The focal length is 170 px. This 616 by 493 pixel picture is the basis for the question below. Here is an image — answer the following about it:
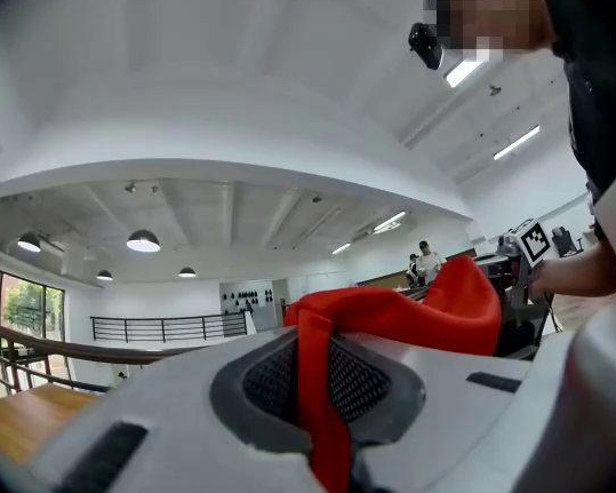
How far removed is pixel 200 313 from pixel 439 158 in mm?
9052

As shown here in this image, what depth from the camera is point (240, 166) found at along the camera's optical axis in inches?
49.33

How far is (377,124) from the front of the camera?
2.550 metres

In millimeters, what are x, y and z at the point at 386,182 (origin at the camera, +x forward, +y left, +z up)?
(2051, -1034, 838)

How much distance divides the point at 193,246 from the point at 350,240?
6.287 metres

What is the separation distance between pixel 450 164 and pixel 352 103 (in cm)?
323.2

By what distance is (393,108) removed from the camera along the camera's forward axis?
2.224 meters

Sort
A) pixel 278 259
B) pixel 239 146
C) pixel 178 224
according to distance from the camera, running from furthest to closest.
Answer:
1. pixel 278 259
2. pixel 178 224
3. pixel 239 146

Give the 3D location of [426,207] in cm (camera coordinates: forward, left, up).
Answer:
(262.1, -208.9, 67.4)

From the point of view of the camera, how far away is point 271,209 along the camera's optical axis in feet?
16.500

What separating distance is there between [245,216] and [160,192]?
2474 millimetres

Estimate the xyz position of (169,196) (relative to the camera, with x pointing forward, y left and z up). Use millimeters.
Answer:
(3436, 3365, 1199)

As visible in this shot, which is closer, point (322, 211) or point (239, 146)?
point (239, 146)

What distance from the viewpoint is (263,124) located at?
1.499 metres

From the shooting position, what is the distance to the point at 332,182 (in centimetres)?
167.0

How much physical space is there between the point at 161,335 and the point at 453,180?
1122.0 centimetres

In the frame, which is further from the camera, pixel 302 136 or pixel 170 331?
pixel 170 331

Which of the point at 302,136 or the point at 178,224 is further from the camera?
the point at 178,224

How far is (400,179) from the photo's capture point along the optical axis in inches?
89.42

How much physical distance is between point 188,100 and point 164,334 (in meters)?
7.432

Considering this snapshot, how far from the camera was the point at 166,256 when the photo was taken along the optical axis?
543.3 centimetres

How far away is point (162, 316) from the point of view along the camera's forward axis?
504.5 cm

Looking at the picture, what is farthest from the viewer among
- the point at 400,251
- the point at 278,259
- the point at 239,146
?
the point at 278,259
